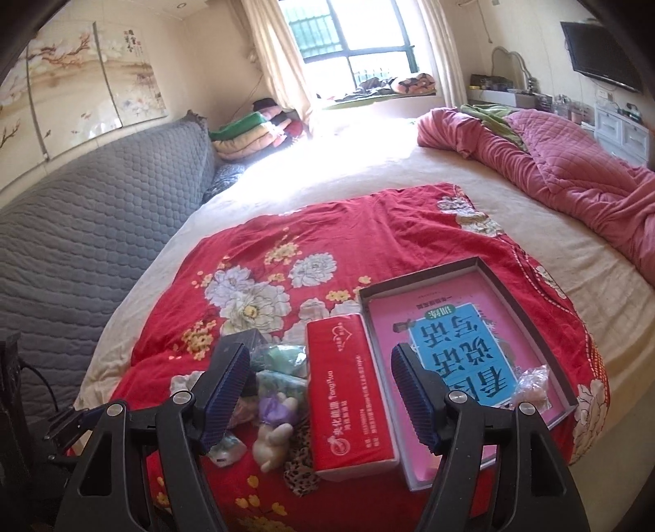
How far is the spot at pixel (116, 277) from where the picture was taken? about 68.1 cm
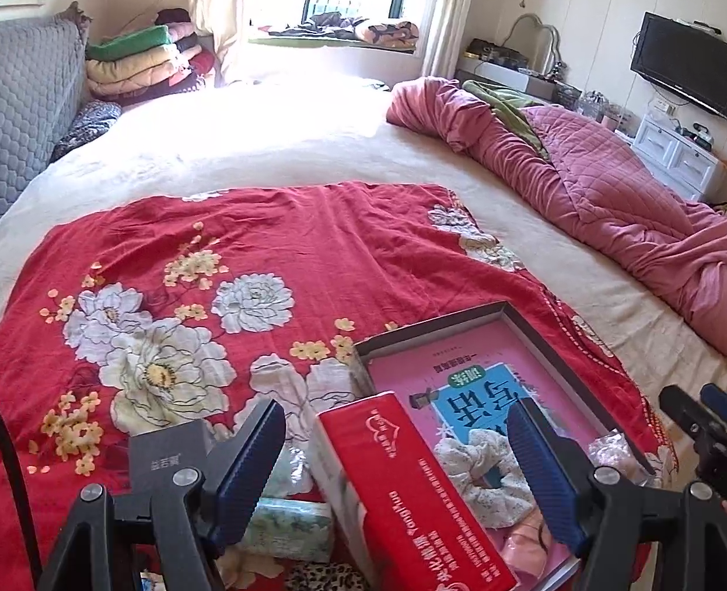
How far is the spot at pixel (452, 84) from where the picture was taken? about 101.7 cm
